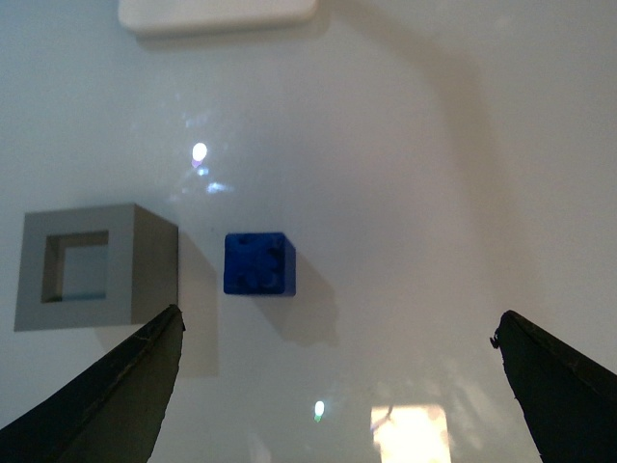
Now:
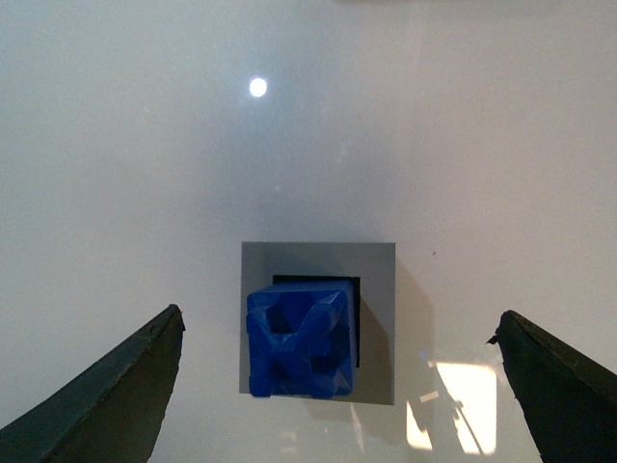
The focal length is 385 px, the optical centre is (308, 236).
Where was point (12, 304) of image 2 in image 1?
out of view
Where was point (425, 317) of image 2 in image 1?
[204, 284]
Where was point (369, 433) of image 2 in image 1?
hidden
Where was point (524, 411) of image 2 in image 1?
on the gripper
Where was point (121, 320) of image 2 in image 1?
out of view
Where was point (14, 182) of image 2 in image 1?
out of view
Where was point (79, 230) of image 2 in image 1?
out of view
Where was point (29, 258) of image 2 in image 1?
out of view
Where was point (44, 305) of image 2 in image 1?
out of view
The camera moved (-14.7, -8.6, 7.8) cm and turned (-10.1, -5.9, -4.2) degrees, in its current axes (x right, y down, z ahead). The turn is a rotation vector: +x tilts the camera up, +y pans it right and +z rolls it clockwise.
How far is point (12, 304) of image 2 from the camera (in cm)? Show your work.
Same point in image 1: out of view, so can't triangulate
Depth by eye: about 34.3 cm
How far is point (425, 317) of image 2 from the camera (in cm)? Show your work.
Same point in image 1: (204, 284)
Lens distortion: small
With the camera's turn undone = (204, 284) rotated by (10.1, 5.9, 4.2) degrees = (245, 209)
Shift in x = 245 - 425 = -180 px
Pixels from centre = 245 - 308 = -63 px
Depth = (focal length * move right - pixels from centre * move ahead) / shift = (385 * (-14.7) - (-63) * 7.8) / (-180) = (-5659.5 - (-491.4)) / (-180) = -5168.1 / (-180) = 28.7 cm
